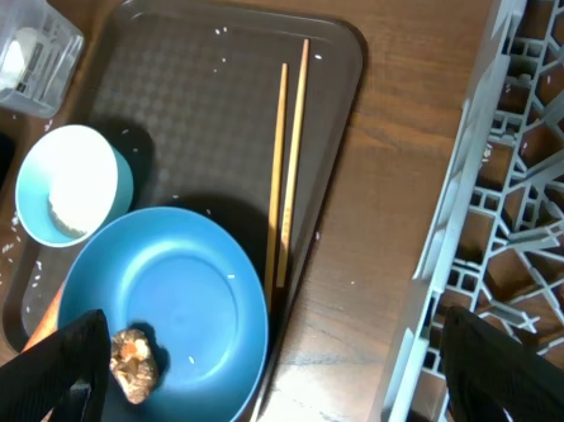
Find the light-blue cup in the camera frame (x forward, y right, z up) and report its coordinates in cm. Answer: (43.2, -21.7, 4.0)
